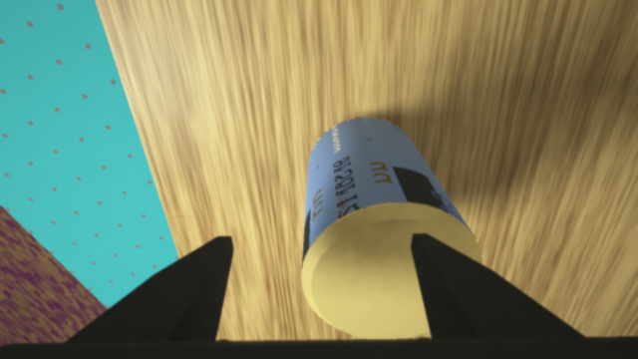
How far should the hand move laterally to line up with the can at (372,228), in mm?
18mm to the right
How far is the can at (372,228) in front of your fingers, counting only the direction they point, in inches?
0.3in
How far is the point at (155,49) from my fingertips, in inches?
6.3in
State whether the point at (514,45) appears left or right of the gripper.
right
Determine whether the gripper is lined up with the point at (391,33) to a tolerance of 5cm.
no
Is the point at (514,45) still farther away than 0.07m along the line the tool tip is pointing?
yes
